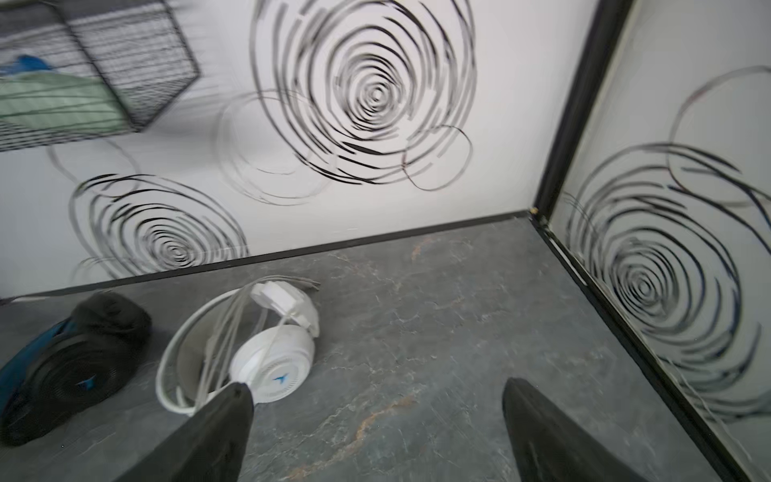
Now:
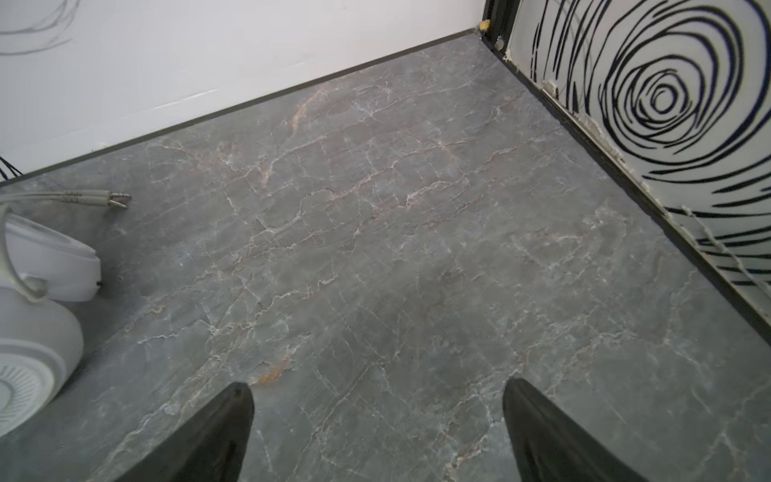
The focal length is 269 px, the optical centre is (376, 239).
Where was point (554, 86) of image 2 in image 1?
[581, 257]
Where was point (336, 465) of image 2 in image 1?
[441, 457]
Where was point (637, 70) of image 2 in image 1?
[628, 267]
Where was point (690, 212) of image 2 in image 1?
[671, 362]
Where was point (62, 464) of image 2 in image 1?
[297, 423]
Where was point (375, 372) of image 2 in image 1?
[462, 413]
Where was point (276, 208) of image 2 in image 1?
[404, 307]
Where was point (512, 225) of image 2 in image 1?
[545, 346]
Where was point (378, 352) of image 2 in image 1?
[464, 402]
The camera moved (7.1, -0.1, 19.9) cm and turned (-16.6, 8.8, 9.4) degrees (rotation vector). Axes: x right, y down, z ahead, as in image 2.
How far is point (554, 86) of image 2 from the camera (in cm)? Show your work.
Same point in image 1: (581, 257)
Lens distortion: small, but non-square pixels can throw off triangulation
Depth by eye ~ 31.5 cm
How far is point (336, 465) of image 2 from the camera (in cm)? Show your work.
Same point in image 1: (441, 457)
Lens distortion: small, but non-square pixels can throw off triangulation
Depth by eye ~ 15.1 cm
